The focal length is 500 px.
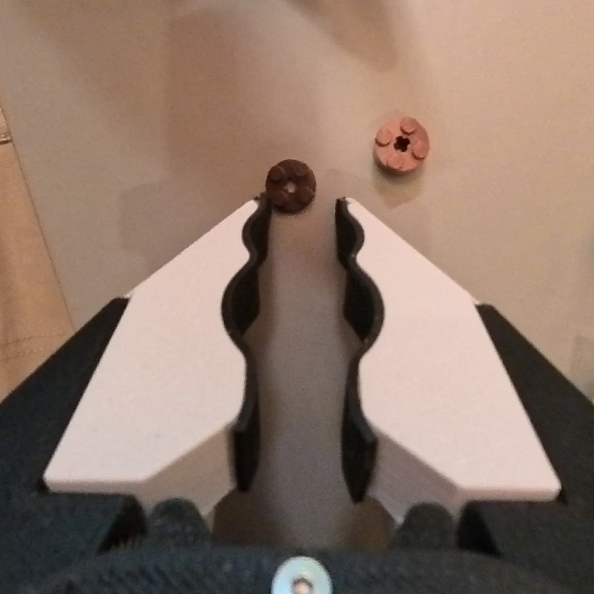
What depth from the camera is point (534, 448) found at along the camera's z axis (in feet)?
0.229

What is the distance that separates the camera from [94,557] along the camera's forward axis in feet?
0.194

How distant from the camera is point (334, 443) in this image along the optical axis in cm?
16.1

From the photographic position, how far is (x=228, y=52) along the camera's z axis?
6.03 inches

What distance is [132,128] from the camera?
6.26 inches

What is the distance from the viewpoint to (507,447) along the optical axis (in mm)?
70

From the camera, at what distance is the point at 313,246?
15.6cm

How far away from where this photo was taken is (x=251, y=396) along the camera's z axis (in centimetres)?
7.7

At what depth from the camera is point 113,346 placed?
0.085 meters
